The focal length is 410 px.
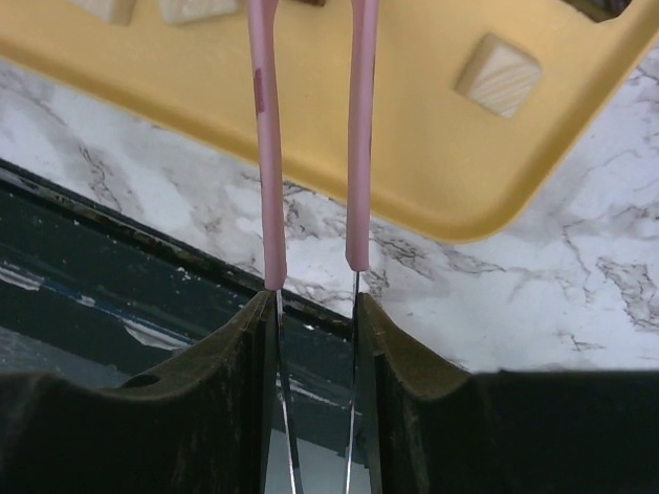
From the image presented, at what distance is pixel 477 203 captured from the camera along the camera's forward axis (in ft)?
0.707

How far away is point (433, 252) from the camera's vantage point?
23.9 cm

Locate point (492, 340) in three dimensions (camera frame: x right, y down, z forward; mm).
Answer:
(109, 63, 272)

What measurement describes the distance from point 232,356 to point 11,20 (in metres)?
0.207

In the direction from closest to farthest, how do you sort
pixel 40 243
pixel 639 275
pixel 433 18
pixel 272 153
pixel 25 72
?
1. pixel 272 153
2. pixel 433 18
3. pixel 25 72
4. pixel 639 275
5. pixel 40 243

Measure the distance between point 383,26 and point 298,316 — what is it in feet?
0.601

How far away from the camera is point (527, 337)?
10.52 inches

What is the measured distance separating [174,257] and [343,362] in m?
0.138

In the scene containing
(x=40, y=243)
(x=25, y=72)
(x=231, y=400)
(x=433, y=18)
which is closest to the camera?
(x=231, y=400)

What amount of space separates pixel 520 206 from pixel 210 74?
163mm

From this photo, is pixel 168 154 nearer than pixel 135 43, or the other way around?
pixel 135 43

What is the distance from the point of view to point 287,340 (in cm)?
29.1

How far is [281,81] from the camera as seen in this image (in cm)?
19.3

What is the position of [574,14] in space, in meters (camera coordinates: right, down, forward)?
(0.101, -0.096, 0.166)

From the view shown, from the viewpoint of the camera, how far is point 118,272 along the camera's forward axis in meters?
0.272

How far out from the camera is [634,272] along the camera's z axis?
233 millimetres

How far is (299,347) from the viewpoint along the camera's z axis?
0.294 m

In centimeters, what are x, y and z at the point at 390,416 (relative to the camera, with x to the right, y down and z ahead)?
(0.9, 2.5, 6.1)

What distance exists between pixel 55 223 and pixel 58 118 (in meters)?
0.072

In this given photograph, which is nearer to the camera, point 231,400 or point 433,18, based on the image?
point 231,400

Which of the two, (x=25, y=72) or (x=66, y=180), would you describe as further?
(x=66, y=180)

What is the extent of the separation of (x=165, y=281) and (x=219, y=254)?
1.90 inches

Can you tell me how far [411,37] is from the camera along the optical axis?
17.7 cm
